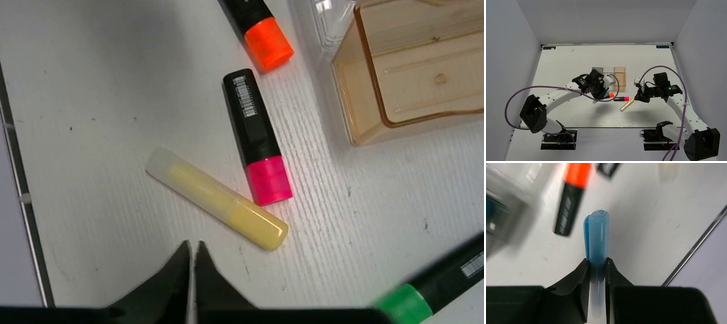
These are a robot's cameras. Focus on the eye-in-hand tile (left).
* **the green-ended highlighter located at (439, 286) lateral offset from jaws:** 0.17 m to the right.
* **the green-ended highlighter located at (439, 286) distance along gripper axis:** 0.03 m.
